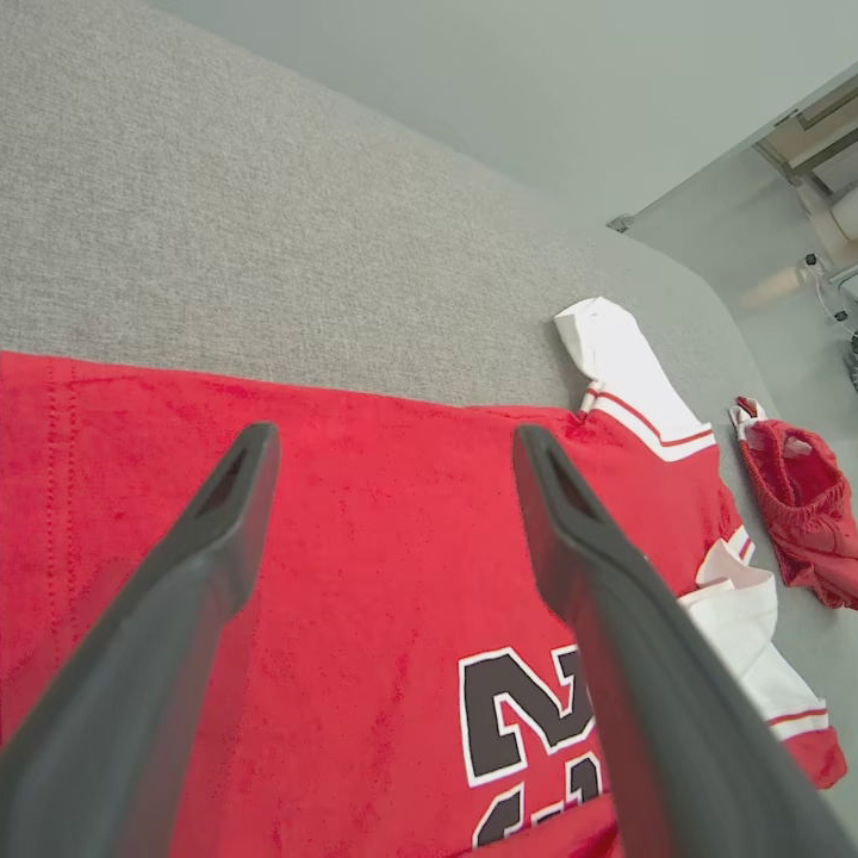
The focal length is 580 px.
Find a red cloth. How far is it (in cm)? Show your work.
Location: (802, 490)
Endpoints: (778, 421), (842, 607)
Size in the image = √((842 − 778)² + (607 − 421)²) = 197 px
Real size ≈ 15.9 cm
Depth = focal length × real size / size in the image = 580 × 15.9 / 197 = 46.8 cm
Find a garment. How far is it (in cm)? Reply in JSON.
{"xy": [405, 740], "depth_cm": 19.1}
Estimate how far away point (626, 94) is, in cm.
70.9
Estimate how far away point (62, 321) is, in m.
0.177
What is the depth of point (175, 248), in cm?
21.2
